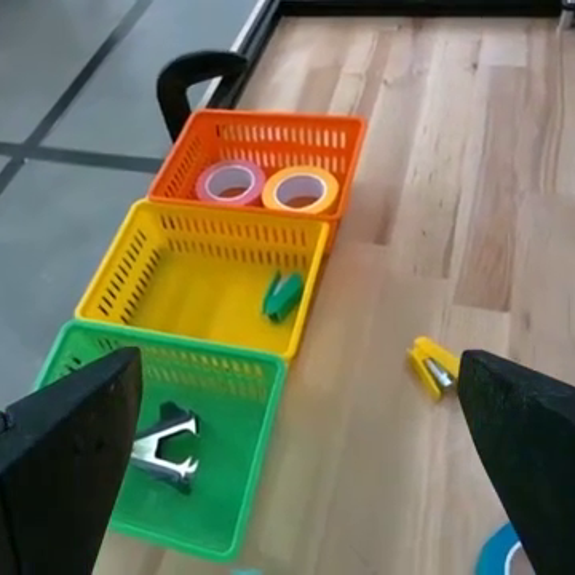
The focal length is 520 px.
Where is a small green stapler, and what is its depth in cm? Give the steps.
Position in the image: (285, 294)
Opposite edges: (272, 321), (292, 271)
Apparent size = sqrt((292 - 272)^2 + (321 - 271)^2) = 54 px
True size: about 4.1 cm
Distance from the camera = focal length * true size / apparent size = 520 * 4.1 / 54 = 39.5 cm
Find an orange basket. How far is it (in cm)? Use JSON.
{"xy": [269, 136], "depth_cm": 45.0}
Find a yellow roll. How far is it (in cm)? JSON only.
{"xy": [297, 190], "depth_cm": 43.5}
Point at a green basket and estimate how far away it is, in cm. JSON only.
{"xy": [227, 478], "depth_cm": 32.1}
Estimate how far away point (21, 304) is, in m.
1.557
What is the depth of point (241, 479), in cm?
31.9
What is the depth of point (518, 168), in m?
0.434
